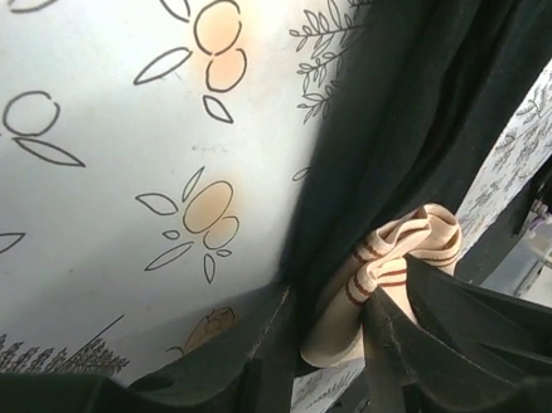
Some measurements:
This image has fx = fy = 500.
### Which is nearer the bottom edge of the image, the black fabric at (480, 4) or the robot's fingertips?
The robot's fingertips are nearer the bottom of the image than the black fabric at (480, 4).

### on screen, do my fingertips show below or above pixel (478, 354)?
In the photo, the fingertips are above pixel (478, 354).

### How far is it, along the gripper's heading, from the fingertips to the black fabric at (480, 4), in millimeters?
35 mm.

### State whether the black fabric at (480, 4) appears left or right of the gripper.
Looks like right.

